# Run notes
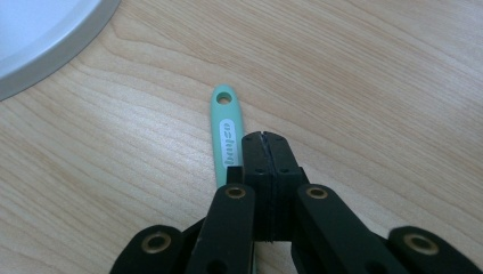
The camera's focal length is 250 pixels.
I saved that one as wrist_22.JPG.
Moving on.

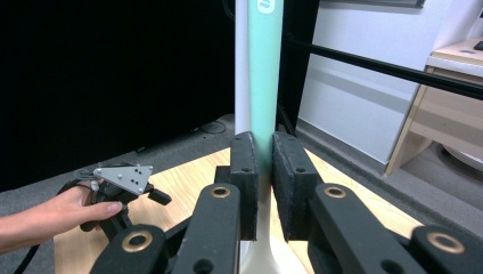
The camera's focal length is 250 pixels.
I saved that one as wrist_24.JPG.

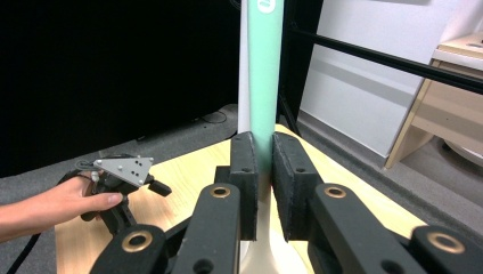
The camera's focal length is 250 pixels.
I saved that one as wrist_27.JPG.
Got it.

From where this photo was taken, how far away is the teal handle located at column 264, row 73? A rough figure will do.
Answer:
9 centimetres
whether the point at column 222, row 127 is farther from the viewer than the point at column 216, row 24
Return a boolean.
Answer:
true
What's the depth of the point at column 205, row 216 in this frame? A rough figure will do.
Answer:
6 centimetres
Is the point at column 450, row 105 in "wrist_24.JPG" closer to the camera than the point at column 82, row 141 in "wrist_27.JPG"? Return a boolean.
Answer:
true
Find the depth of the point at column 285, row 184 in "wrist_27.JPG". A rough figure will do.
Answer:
8 centimetres
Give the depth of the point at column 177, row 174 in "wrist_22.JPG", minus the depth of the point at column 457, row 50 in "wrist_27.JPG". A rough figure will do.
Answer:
-95 centimetres
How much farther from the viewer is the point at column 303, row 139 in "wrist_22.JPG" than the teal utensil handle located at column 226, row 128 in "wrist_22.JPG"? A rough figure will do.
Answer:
2 centimetres
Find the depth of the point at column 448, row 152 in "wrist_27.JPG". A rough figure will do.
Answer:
166 centimetres
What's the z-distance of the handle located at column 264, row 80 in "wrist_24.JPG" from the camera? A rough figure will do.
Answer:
9 centimetres
